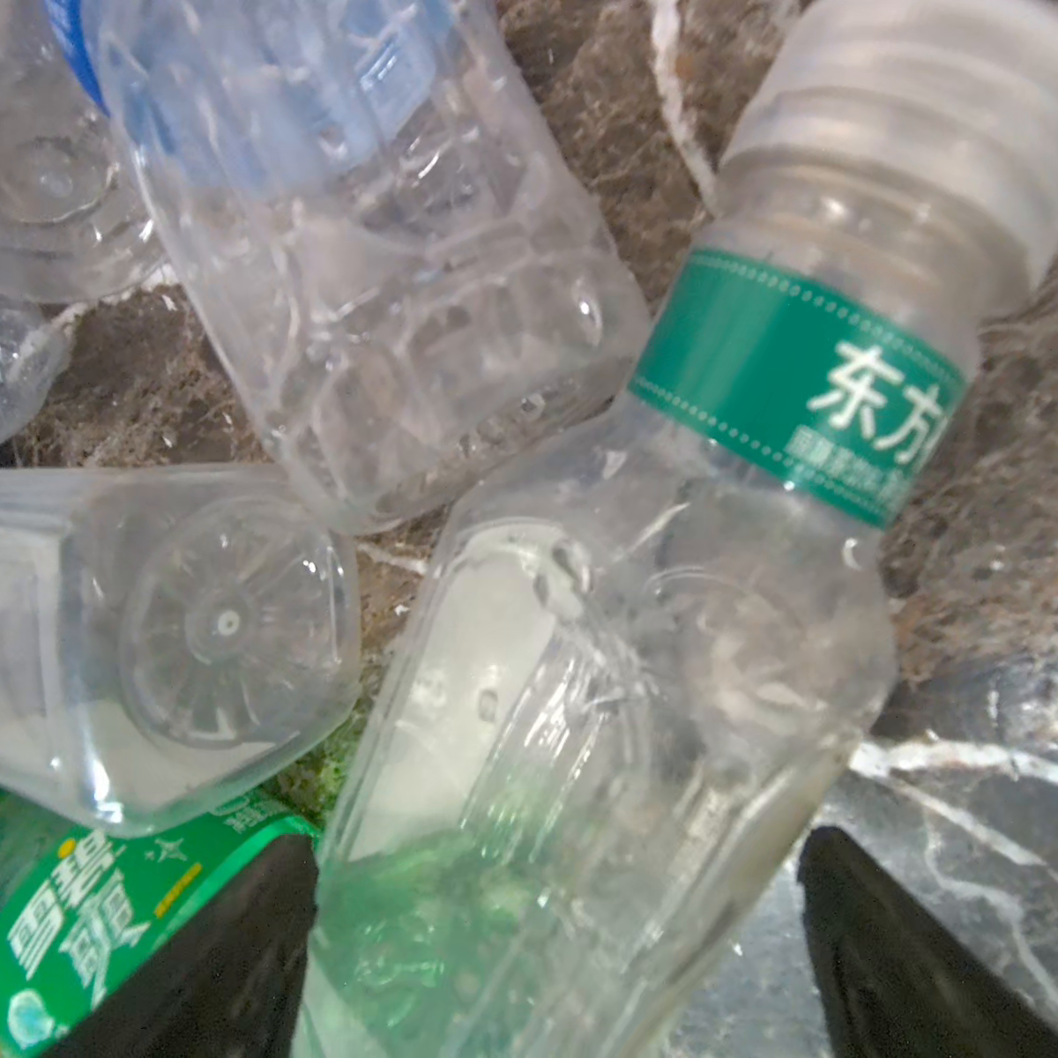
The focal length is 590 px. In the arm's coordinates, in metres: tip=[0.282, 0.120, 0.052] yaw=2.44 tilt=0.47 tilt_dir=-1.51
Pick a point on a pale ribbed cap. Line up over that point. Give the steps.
Pale ribbed cap: pixel (971, 93)
Going straight down, the gripper lands at: (617, 739)
Gap right in the image ≈ 0.048 m
Gap up in the image ≈ 0.097 m
Image right, in the arm's axes = (cos(yaw), sin(yaw)) = (cos(2.44), sin(2.44)) = (-0.764, 0.645)
Image up, in the arm's axes = (-sin(yaw), cos(yaw)) = (-0.645, -0.764)
Move = gap right × image right + gap up × image up = 0.048 × (-0.764, 0.645) + 0.097 × (-0.645, -0.764) = (-0.099, -0.043) m
Target = tip + move = (0.282, 0.120) + (-0.099, -0.043) = (0.183, 0.077) m
Length of the move = √((-0.099)² + (-0.043)²) = 0.108 m
Lined up before the move (within 0.02 m)? 0.108 ≥ 0.02, so no
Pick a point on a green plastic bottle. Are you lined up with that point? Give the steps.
Green plastic bottle: pixel (71, 901)
Going straight down, the gripper lands at: (617, 739)
Gap right in the image ≈ -0.095 m
Gap up in the image ≈ -0.020 m
Image right, in the arm's axes = (cos(yaw), sin(yaw)) = (cos(2.44), sin(2.44)) = (-0.764, 0.645)
Image up, in the arm's axes = (-sin(yaw), cos(yaw)) = (-0.645, -0.764)
Move = gap right × image right + gap up × image up = -0.095 × (-0.764, 0.645) + (-0.020) × (-0.645, -0.764) = (0.085, -0.046) m
Target = tip + move = (0.282, 0.120) + (0.085, -0.046) = (0.367, 0.074) m
Length of the move = √(0.085² + (-0.046)²) = 0.097 m
Lined up (within 0.02 m)? 0.097 ≥ 0.02, so no
